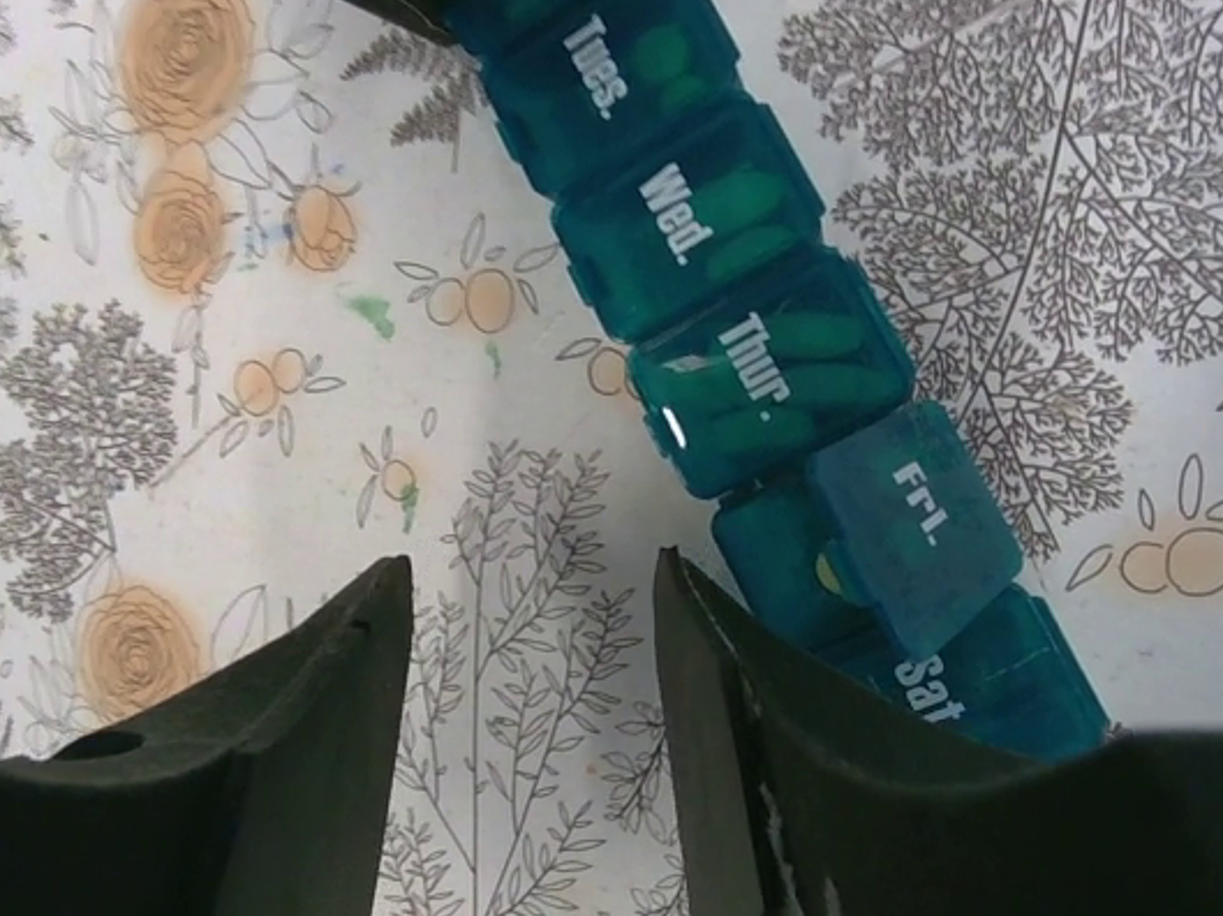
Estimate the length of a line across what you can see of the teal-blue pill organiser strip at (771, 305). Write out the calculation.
Real span ≈ 3.8 cm
Edges: (636, 381), (851, 262)
Span in pixels = √((851 - 636)² + (381 - 262)²) = 246 px
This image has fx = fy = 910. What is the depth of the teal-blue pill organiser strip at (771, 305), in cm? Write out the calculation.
Distance from the camera = focal length × real span / span in pixels = 910 × 3.8 / 246 = 14.1 cm
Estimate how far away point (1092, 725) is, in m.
0.133
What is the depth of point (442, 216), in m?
0.188
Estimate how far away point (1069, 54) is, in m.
0.146
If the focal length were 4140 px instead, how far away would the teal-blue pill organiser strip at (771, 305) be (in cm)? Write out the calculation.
Distance from the camera = focal length × real span / span in pixels = 4140 × 3.8 / 246 = 64.0 cm
